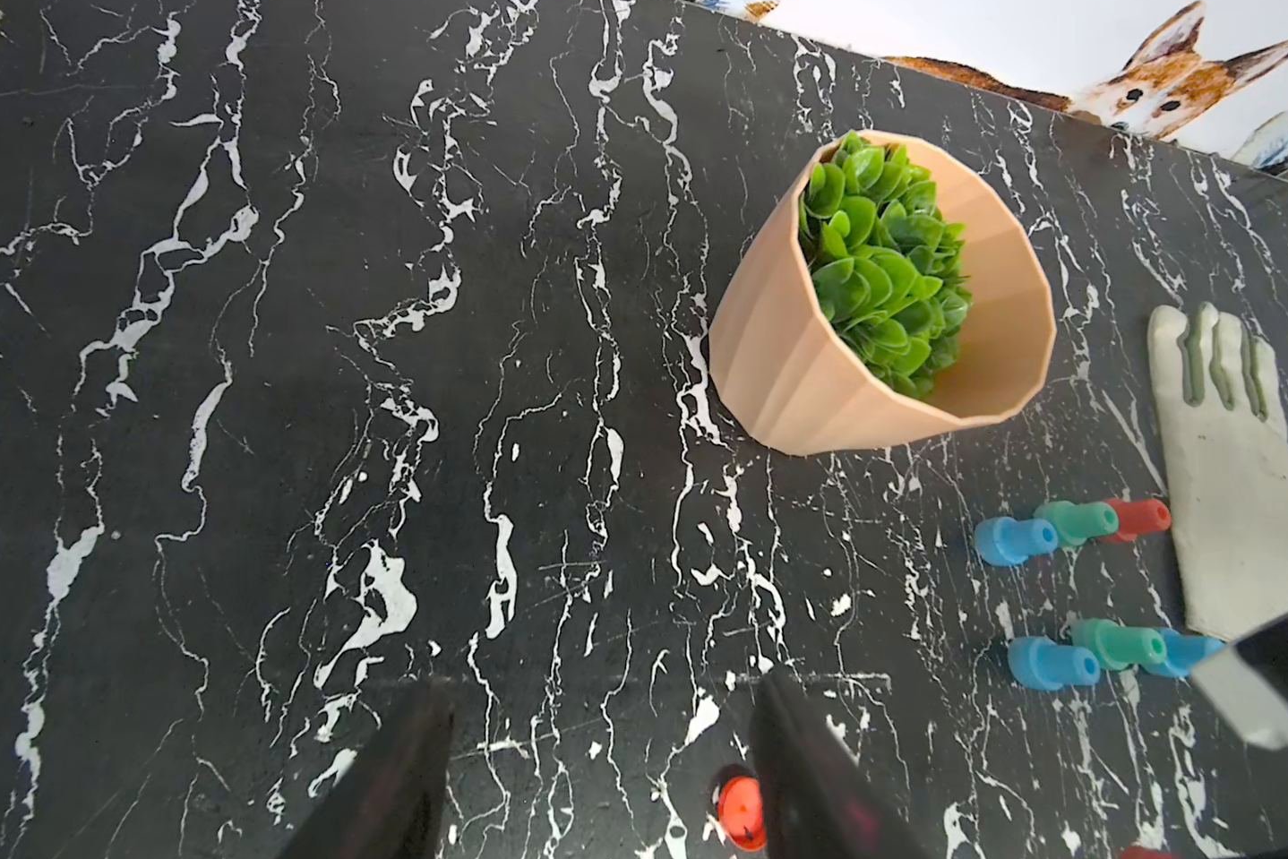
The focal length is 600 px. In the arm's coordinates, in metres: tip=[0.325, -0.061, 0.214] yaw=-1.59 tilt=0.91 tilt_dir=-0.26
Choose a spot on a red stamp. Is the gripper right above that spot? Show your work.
Red stamp: pixel (1135, 514)
Spot straight below the gripper: (479, 667)
Error right in the picture ~ 0.387 m
Error up in the picture ~ 0.076 m
Picture right, in the arm's axes = (cos(yaw), sin(yaw)) = (cos(-1.59), sin(-1.59)) = (-0.019, -1.000)
Picture up, in the arm's axes = (-sin(yaw), cos(yaw)) = (1.000, -0.019)
Move = error right * picture right + error up * picture up = 0.387 * (-0.019, -1.000) + 0.076 * (1.000, -0.019) = (0.069, -0.388) m
Goal = tip + move = (0.325, -0.061) + (0.069, -0.388) = (0.394, -0.449) m
Distance to move = sqrt(0.069**2 + (-0.388)**2) = 0.394 m
Lined up (within 0.02 m)? 0.394 >= 0.02, so no
